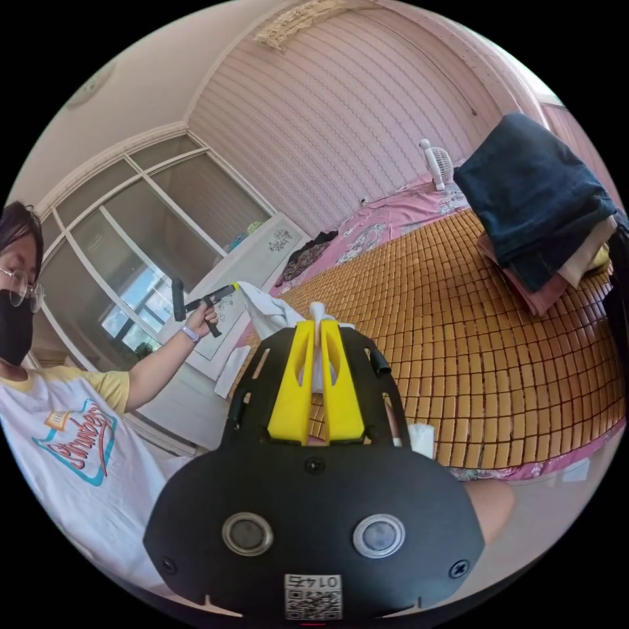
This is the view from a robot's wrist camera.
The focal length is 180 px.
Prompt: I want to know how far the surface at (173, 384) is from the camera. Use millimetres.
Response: It's 1086 mm away.

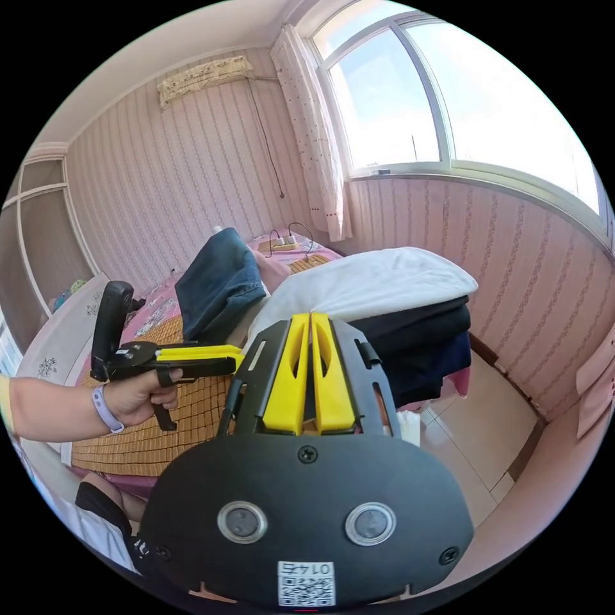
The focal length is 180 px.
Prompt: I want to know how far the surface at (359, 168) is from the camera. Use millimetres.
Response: It's 1346 mm away.

